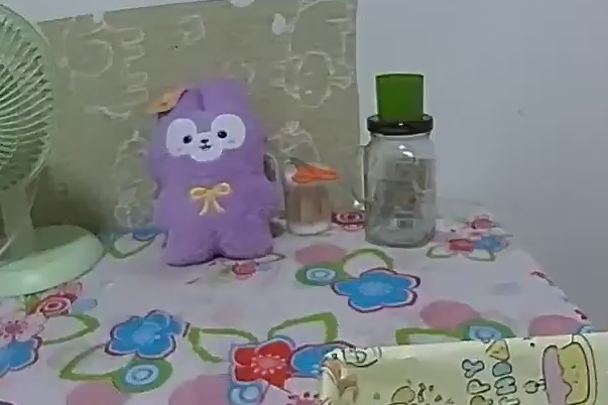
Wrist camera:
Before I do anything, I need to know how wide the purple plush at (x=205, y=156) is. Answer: 12.6 cm.
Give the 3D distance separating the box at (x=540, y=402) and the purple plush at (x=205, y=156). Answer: 47.0 cm.
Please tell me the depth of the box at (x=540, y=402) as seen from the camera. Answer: 32.0 cm.
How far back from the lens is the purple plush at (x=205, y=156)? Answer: 66.4 cm.
